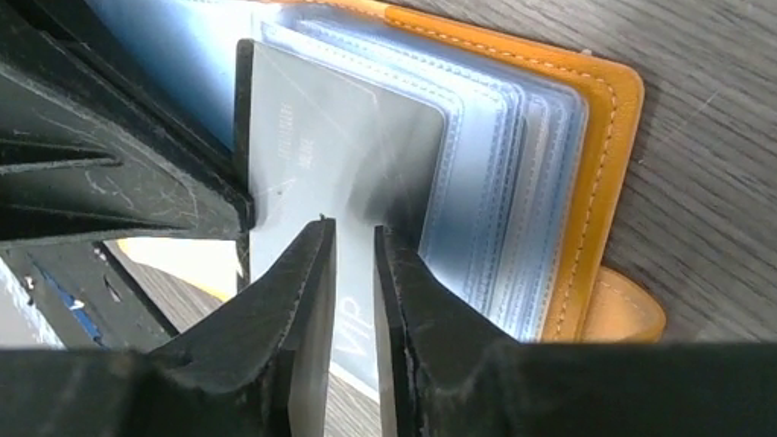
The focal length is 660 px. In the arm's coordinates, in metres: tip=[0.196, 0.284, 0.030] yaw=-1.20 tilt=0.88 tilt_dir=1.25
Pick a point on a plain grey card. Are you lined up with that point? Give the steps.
Plain grey card: at (342, 139)
Going straight down, the gripper lands at: (367, 228)
Error right in the image ≈ -0.006 m
Error up in the image ≈ 0.021 m
Image right, in the arm's axes = (cos(yaw), sin(yaw)) = (cos(-1.20), sin(-1.20)) = (0.362, -0.932)
Image up, in the arm's axes = (-sin(yaw), cos(yaw)) = (0.932, 0.362)
Move = error right * image right + error up * image up = -0.006 * (0.362, -0.932) + 0.021 * (0.932, 0.362) = (0.017, 0.013) m
Goal = tip + move = (0.196, 0.284) + (0.017, 0.013) = (0.213, 0.297) m
Distance to move = sqrt(0.017^2 + 0.013^2) = 0.021 m
Lined up (within 0.02 m)? 0.021 >= 0.02, so no
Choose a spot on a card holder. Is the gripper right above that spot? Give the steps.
Card holder: at (607, 84)
Going straight down, the gripper lands at: (367, 228)
Error right in the image ≈ 0.047 m
Error up in the image ≈ 0.041 m
Image right, in the arm's axes = (cos(yaw), sin(yaw)) = (cos(-1.20), sin(-1.20)) = (0.362, -0.932)
Image up, in the arm's axes = (-sin(yaw), cos(yaw)) = (0.932, 0.362)
Move = error right * image right + error up * image up = 0.047 * (0.362, -0.932) + 0.041 * (0.932, 0.362) = (0.055, -0.029) m
Goal = tip + move = (0.196, 0.284) + (0.055, -0.029) = (0.251, 0.255) m
Distance to move = sqrt(0.055^2 + (-0.029)^2) = 0.062 m
Lined up (within 0.02 m)? 0.062 >= 0.02, so no
